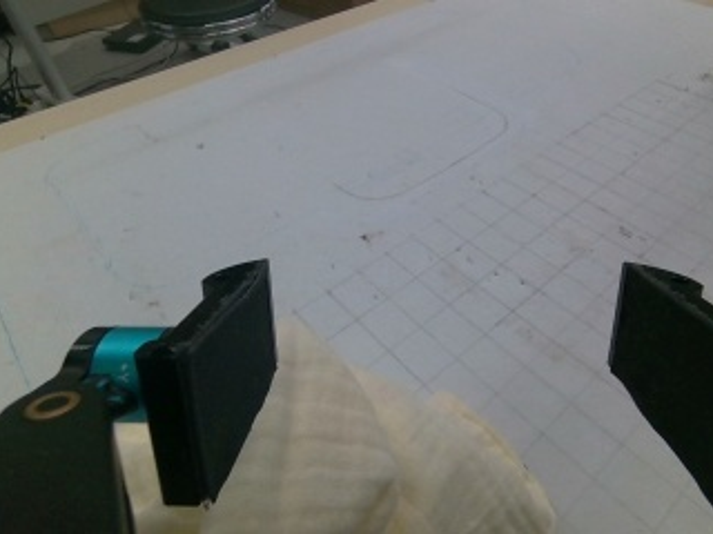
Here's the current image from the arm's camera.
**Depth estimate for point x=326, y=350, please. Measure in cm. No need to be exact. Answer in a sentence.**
From the viewpoint of this photo, point x=326, y=350 is 14 centimeters away.

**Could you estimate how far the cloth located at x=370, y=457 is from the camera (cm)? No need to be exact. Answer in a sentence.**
The distance between the lens and the cloth located at x=370, y=457 is 12 centimeters.

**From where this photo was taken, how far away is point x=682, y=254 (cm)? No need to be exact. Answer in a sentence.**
The distance between the lens and point x=682, y=254 is 25 centimeters.

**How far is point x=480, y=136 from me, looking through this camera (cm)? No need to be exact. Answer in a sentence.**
Point x=480, y=136 has a depth from the camera of 34 centimeters.

